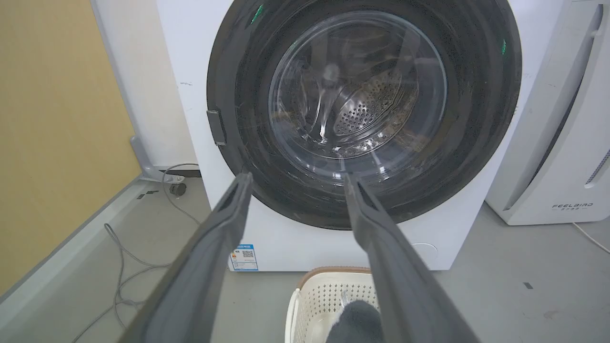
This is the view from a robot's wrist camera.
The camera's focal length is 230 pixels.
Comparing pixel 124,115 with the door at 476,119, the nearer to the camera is the door at 476,119.
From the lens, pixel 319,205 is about 0.48 metres away.
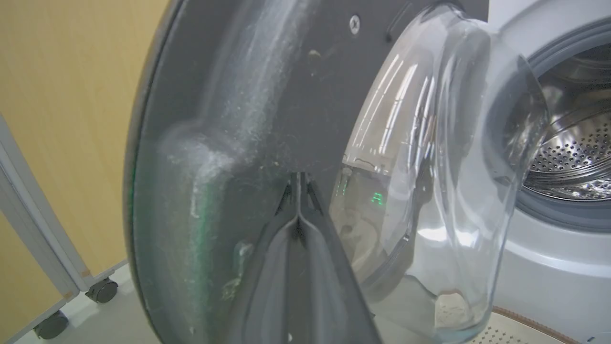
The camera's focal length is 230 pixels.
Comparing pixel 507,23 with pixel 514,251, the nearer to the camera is pixel 507,23.
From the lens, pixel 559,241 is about 0.40 metres away.
